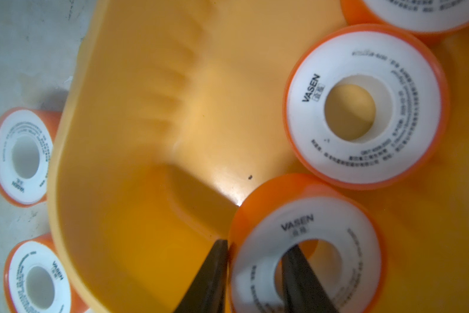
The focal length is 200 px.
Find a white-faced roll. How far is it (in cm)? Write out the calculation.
Location: (24, 132)
Edges: (11, 203), (28, 109)
Size in the image = √((28 − 11)² + (203 − 109)²) = 96 px
Actual size ≈ 7.1 cm
Distance from the camera = focal length × actual size / size in the image = 200 × 7.1 / 96 = 14.8 cm
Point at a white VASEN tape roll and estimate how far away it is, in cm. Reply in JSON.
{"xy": [374, 51], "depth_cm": 9.0}
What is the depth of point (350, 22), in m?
0.11
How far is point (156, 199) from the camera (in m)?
0.13
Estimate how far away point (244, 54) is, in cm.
13.1
